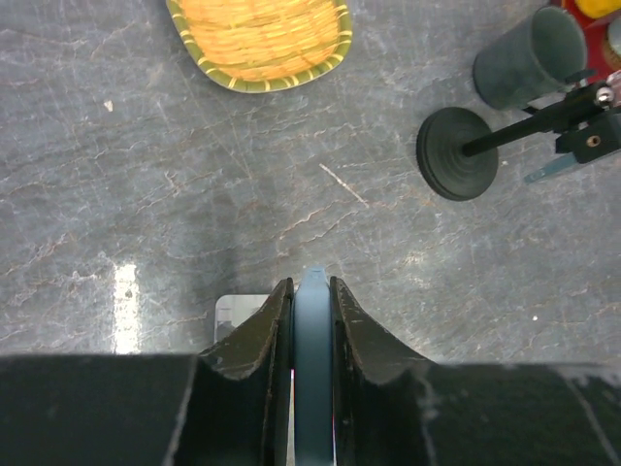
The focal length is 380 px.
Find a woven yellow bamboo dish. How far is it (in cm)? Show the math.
Pixel: (255, 46)
Edge pixels: (185, 46), (349, 46)
Span in the image = 349 − 185 = 164 px
True span ≈ 15.6 cm
Depth = focal length × true span / span in the image = 380 × 15.6 / 164 = 36.1 cm
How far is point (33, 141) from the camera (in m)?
0.307
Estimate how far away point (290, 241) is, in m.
0.377
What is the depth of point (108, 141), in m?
0.326
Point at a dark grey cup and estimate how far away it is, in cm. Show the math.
Pixel: (529, 62)
Edge pixels: (509, 31), (552, 92)
Span in the image = √((552 − 509)² + (92 − 31)²) = 75 px
True span ≈ 8.2 cm
Depth = focal length × true span / span in the image = 380 × 8.2 / 75 = 41.5 cm
